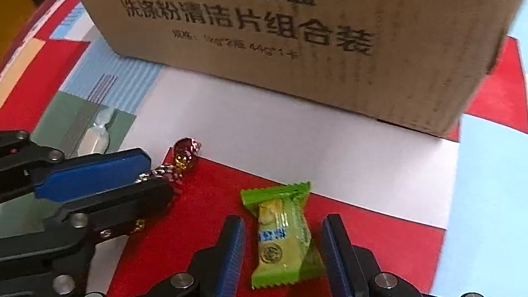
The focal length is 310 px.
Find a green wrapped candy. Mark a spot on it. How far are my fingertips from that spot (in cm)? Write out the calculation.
Where the fingertips would meet: pixel (285, 225), depth ≈ 12.9 cm
Green wrapped candy: pixel (281, 236), depth ≈ 12.1 cm
Ahead = object depth - fingertip depth = 12.1 - 12.9 = -0.8 cm
Right of the fingertips ≈ -0.2 cm
Down from the fingertips ≈ 0.2 cm
Total distance = √(ahead² + right² + down²) = √((-0.8)² + (-0.2)² + 0.2²) = 0.8 cm
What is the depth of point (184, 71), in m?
0.189
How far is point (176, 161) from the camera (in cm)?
14.6
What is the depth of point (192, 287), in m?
0.075
